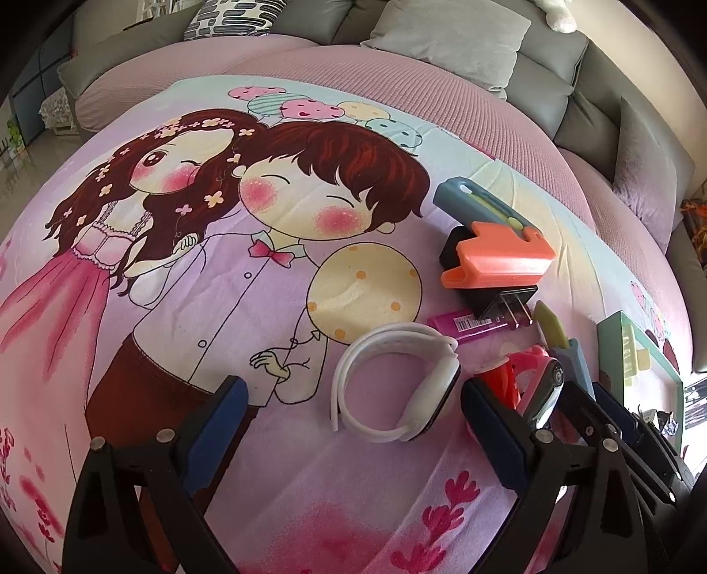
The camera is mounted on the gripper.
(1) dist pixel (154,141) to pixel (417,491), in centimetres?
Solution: 31.5 cm
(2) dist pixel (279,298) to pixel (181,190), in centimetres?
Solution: 10.9 cm
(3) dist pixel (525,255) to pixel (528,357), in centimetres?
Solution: 5.0 cm
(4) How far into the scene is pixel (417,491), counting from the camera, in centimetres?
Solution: 10.4 cm
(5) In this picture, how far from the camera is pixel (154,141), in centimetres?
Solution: 15.9 cm
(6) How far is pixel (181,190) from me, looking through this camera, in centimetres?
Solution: 14.6 cm
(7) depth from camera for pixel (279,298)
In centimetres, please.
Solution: 13.4 cm
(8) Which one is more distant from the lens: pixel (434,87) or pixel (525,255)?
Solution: pixel (434,87)
